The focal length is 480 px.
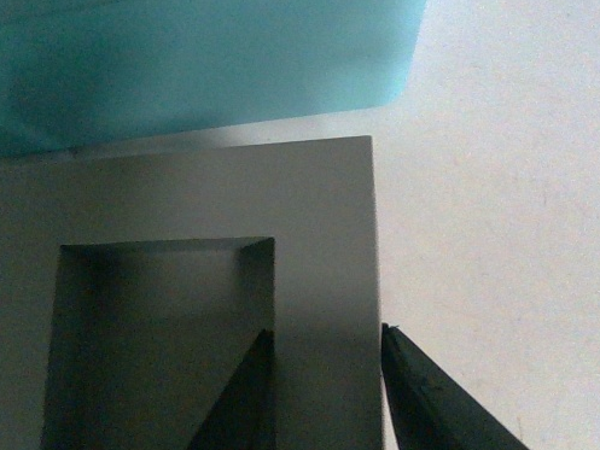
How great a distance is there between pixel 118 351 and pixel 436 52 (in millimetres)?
158

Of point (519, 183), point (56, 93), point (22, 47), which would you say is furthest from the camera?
point (519, 183)

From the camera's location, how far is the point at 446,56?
7.46 inches

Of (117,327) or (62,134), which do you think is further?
(62,134)

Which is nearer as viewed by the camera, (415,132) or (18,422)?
(18,422)

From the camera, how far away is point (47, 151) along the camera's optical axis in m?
0.205

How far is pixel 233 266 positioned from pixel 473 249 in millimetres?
98

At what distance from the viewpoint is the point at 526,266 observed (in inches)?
6.66

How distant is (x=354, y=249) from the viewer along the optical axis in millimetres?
96

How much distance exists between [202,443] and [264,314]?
43mm

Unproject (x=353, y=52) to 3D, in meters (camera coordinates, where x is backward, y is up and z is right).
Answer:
(-0.145, 0.051, 0.016)

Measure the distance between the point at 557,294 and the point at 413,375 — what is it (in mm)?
106

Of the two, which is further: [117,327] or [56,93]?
[56,93]

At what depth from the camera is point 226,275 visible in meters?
0.112

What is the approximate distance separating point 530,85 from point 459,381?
0.362 feet

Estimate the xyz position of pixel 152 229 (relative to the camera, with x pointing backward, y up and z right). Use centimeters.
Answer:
(-10.3, -0.1, -3.2)

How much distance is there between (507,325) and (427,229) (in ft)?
0.137

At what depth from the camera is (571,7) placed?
0.186 m

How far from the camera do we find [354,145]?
101mm

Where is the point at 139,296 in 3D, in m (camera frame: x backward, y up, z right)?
(-0.114, -0.017, -0.039)

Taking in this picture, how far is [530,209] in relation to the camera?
0.567ft

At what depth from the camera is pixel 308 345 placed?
0.093 metres

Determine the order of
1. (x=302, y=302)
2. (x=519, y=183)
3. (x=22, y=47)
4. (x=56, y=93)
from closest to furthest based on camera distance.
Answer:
(x=302, y=302) < (x=22, y=47) < (x=56, y=93) < (x=519, y=183)
